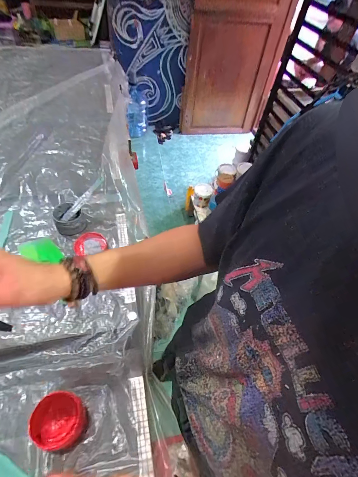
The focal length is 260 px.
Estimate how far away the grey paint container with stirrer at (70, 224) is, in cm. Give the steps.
Endpoints: (53, 219), (86, 219)
Real span ~ 10.4 cm
Apparent span = 86 - 53 = 33 px
Distance from the camera = focal length * real span / apparent span = 260 * 10.4 / 33 = 81.9 cm
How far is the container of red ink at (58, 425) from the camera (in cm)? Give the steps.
Endpoints: (58, 391), (58, 452)
Real span ~ 11.8 cm
Apparent span = 452 - 391 = 61 px
Distance from the camera = focal length * real span / apparent span = 260 * 11.8 / 61 = 50.3 cm
